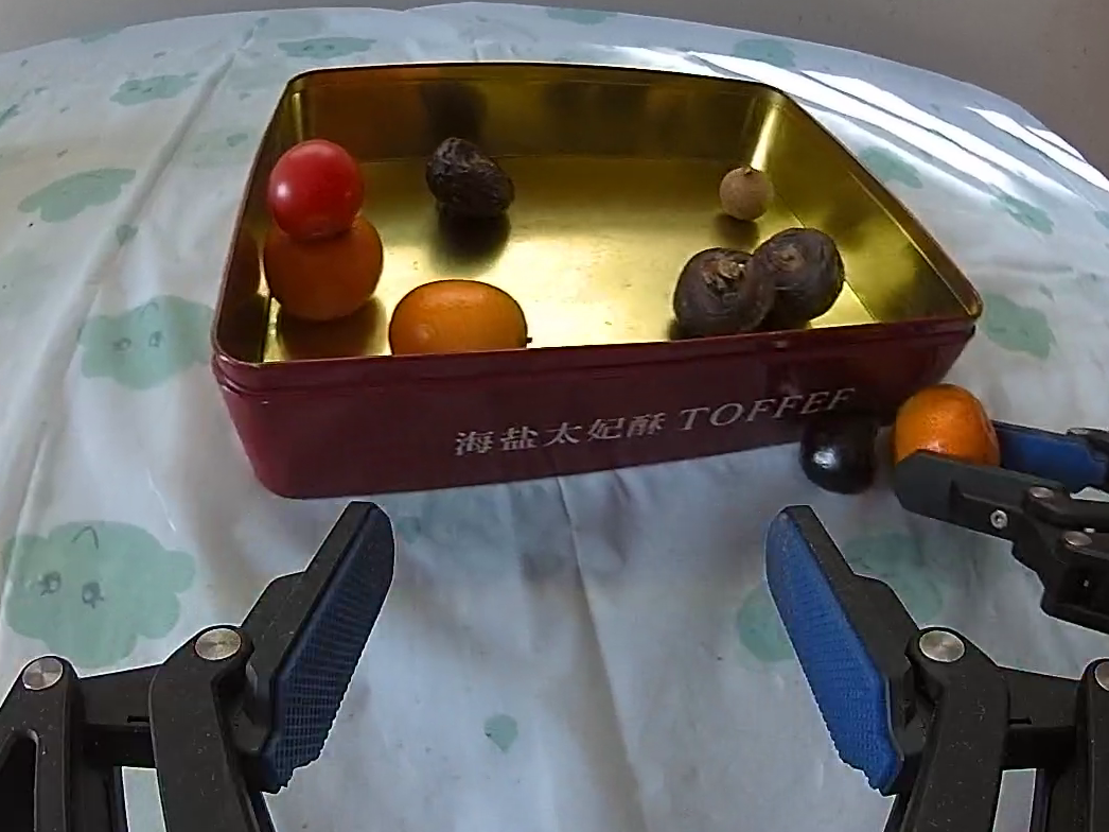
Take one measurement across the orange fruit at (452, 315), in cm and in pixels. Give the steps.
Physical size: about 3.8 cm
Endpoints: (392, 317), (523, 314)
Size in the image = sqrt((523 - 392)^2 + (317 - 314)^2) = 131 px
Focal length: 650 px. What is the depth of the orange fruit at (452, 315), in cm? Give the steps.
Distance from the camera = focal length * physical size / size in the image = 650 * 3.8 / 131 = 18.9 cm
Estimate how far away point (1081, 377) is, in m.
0.26
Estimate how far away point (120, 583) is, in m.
0.13
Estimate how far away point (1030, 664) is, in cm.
14.9
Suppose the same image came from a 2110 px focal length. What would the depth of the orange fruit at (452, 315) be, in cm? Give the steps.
Distance from the camera = focal length * physical size / size in the image = 2110 * 3.8 / 131 = 61.2 cm
